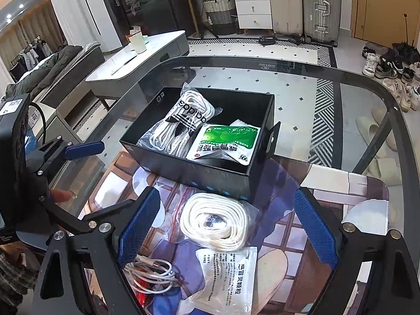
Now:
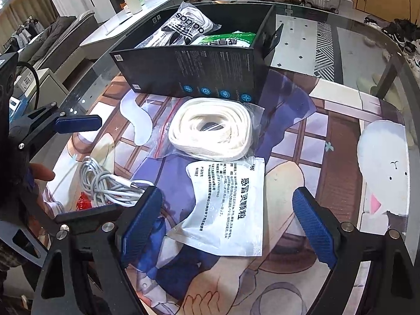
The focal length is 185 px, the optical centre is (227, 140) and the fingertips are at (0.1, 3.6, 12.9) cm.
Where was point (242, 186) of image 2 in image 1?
[239, 270]
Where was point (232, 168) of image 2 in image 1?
[232, 257]
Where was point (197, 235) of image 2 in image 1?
[206, 303]
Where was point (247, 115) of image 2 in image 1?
[244, 215]
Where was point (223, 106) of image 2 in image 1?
[225, 206]
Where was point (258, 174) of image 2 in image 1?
[251, 261]
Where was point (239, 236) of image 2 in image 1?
[236, 305]
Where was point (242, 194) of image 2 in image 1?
[239, 276]
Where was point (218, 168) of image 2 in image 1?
[221, 257]
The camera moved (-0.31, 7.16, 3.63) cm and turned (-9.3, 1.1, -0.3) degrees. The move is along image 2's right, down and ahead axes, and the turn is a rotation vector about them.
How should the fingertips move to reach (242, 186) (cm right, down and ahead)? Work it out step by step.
Same point in image 1: (239, 270)
Lens distortion: too large to triangulate
Depth by eye ≈ 14.0 cm
Right of the camera = (x - centre x) * depth / focal length = (242 - 227) * 14.0 / 185 = 1.1 cm
Down from the camera = (y - centre y) * depth / focal length = (186 - 140) * 14.0 / 185 = 3.5 cm
From the fingertips = (right, down, depth) - fingertips = (1.1, 3.5, 14.0) - (0.1, 3.6, 12.9) = (1.0, -0.1, 1.1) cm
Would closing now pinch that exact spot? maybe
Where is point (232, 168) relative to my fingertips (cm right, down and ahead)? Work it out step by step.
Same point in image 1: (232, 257)
Lens distortion: too large to triangulate
Depth by eye ≈ 14.8 cm
Right of the camera = (x - centre x) * depth / focal length = (232 - 227) * 14.8 / 185 = 0.4 cm
Down from the camera = (y - centre y) * depth / focal length = (168 - 140) * 14.8 / 185 = 2.2 cm
From the fingertips = (right, down, depth) - fingertips = (0.4, 2.2, 14.8) - (0.1, 3.6, 12.9) = (0.3, -1.4, 1.9) cm
Would closing now pinch that exact spot? no
